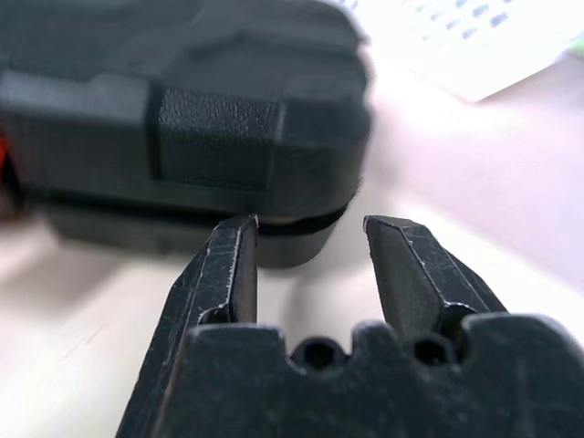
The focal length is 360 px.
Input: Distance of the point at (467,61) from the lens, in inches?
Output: 9.9
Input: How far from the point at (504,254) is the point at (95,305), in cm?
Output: 17.4
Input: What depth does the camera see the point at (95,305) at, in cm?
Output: 11.8
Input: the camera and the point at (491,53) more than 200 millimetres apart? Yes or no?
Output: Yes
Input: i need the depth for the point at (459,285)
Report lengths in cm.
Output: 6.7
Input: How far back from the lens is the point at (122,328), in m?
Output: 0.115
